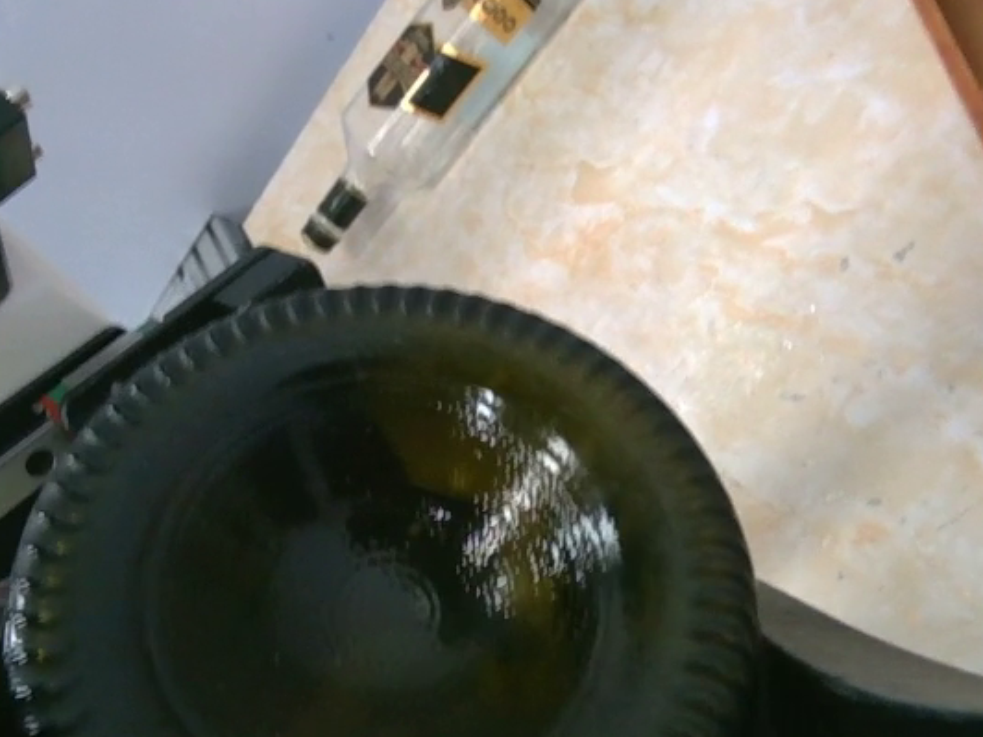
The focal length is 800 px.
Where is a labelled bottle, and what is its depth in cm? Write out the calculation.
Position in the image: (503, 0)
Edges: (391, 44), (484, 117)
Apparent span = sqrt((484 - 391)^2 + (117 - 44)^2) = 118 px
True span: about 8.2 cm
Depth = focal length * true span / apparent span = 800 * 8.2 / 118 = 55.6 cm
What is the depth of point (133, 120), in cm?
72.8
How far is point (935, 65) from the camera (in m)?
0.373
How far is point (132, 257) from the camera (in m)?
0.822
